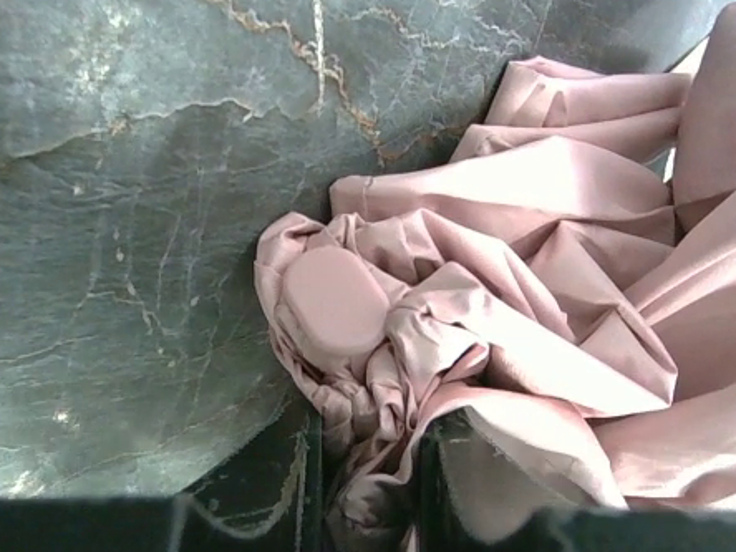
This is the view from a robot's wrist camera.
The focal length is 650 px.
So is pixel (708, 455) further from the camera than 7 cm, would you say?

yep

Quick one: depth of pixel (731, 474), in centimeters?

13.6 cm

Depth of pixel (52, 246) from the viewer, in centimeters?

8.9 cm

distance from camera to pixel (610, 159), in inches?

6.0 in

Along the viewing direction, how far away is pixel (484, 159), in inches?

5.5 in

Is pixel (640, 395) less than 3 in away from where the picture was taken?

nope

